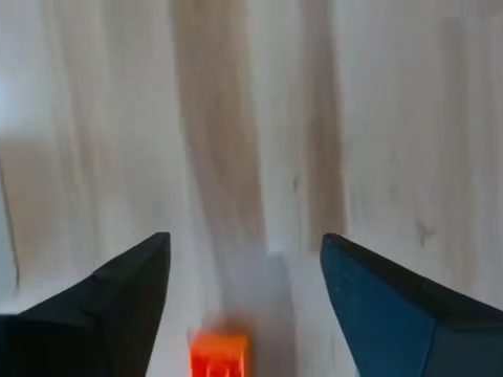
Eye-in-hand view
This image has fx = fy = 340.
Question: Which horizontal and vertical shift centers the end effector on the red-orange block near <219, 354> in m?
Answer: Shift 0.011 m to the left and 0.096 m down.

Question: how much further forward from the gripper tips to the red-orange block near <219, 354>
Answer in m.
Answer: 0.052 m.

